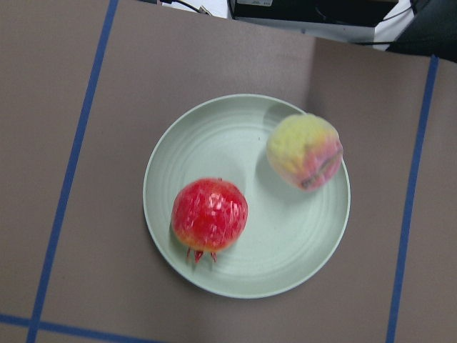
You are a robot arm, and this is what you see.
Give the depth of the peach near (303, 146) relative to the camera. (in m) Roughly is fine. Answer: It's about 0.34 m away.
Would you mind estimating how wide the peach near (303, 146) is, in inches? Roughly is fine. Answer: 3 in
